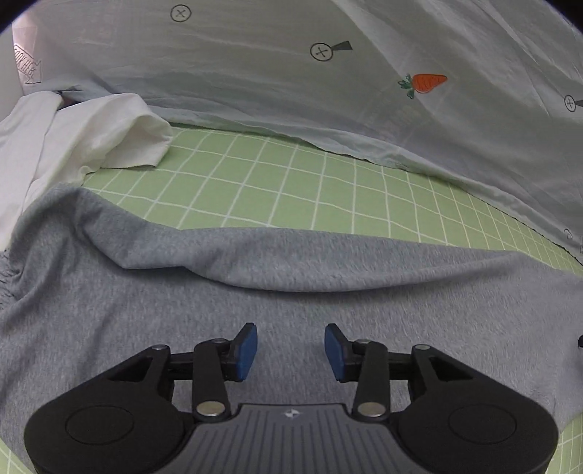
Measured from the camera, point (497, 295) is 23cm away.
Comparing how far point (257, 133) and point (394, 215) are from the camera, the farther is point (257, 133).
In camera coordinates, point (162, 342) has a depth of 16cm.
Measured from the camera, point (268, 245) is 20cm away.
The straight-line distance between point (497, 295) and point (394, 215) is 15cm.
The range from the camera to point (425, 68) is 25cm.
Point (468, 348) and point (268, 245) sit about 19cm from each other.
